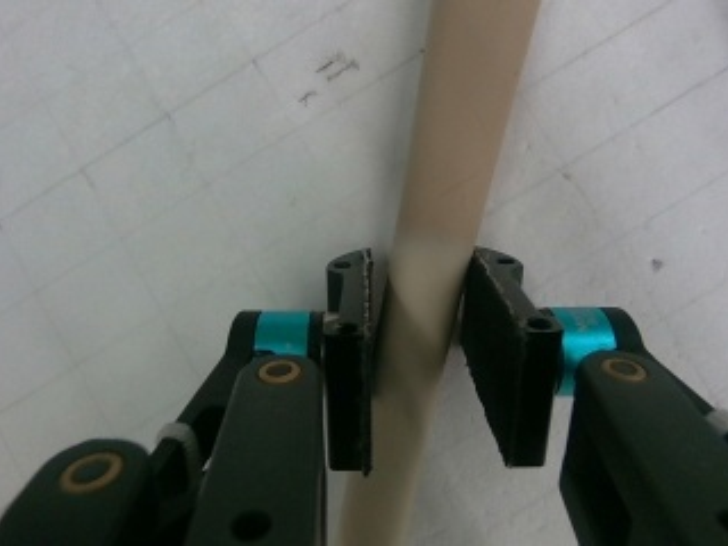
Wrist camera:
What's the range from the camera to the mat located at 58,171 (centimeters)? About 11.4 cm.
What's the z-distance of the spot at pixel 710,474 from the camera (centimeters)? About 4.6 cm.
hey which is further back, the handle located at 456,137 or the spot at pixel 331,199 The spot at pixel 331,199.
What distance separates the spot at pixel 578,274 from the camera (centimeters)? About 10.4 cm.
